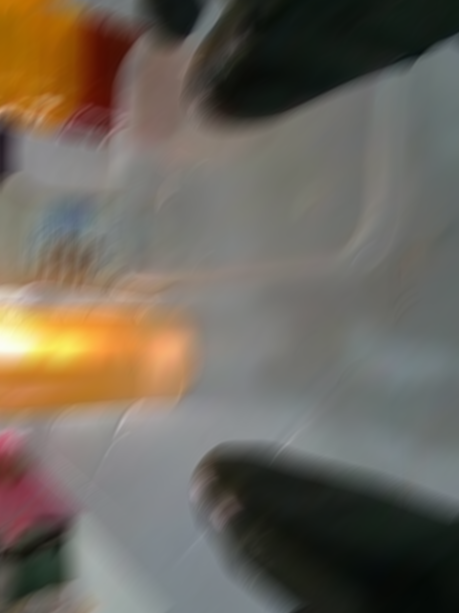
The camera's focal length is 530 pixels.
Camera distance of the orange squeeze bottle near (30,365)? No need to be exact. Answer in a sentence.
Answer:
The distance from the camera to the orange squeeze bottle near (30,365) comes out to 25cm.
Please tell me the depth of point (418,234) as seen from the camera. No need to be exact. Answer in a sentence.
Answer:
The scene depth at point (418,234) is 17cm.
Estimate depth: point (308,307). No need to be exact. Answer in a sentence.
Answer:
From where the picture was taken, point (308,307) is about 21cm away.
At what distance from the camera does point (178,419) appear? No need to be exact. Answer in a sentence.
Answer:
The camera is separated from point (178,419) by 31cm.
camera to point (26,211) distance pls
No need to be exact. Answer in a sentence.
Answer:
Along the camera's viewing axis, point (26,211) is 26cm out.
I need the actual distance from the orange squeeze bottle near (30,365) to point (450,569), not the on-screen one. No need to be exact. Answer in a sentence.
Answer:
Taking depth into account, the orange squeeze bottle near (30,365) and point (450,569) are 22cm apart.
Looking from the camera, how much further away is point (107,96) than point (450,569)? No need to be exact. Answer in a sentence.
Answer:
Subtracting the depth of point (450,569) from that of point (107,96) gives 22cm.
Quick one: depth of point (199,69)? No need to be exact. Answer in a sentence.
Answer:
The distance from the camera to point (199,69) comes out to 9cm.
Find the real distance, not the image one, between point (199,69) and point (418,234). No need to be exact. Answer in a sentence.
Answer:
The vector from point (199,69) to point (418,234) has a length of 10cm.
